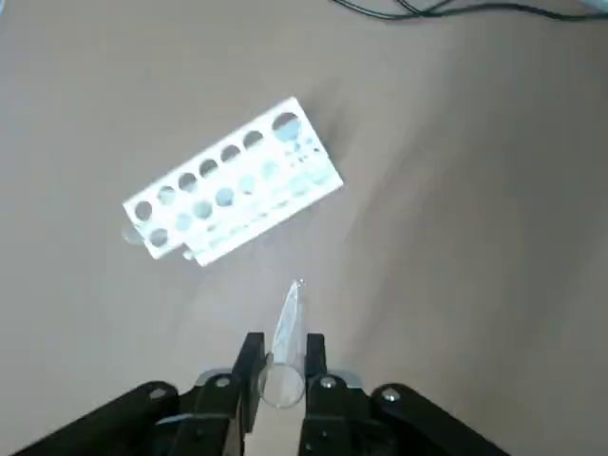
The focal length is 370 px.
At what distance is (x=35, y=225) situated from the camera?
1.724ft

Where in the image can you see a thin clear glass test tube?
(291, 332)

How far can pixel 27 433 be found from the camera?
22.45 inches

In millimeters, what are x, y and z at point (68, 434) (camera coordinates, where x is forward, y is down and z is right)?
(86, 48, -56)

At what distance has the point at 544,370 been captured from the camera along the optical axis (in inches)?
18.26

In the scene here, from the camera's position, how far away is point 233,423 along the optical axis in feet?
0.326

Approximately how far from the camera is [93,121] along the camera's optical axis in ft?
1.628

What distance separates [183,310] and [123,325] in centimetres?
9.6

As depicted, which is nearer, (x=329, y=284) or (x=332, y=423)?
(x=332, y=423)

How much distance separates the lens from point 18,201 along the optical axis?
52.4 cm

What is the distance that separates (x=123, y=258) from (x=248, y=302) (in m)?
0.189

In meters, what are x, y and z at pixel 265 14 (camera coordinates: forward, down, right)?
(0.453, -0.271, -0.050)

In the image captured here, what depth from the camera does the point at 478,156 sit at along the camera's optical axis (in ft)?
1.451

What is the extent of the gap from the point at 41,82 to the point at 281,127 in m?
0.368

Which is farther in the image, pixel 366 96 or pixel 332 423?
pixel 366 96

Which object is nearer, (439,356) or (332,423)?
(332,423)

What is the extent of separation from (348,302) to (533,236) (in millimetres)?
241

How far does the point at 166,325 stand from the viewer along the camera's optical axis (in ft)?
1.707
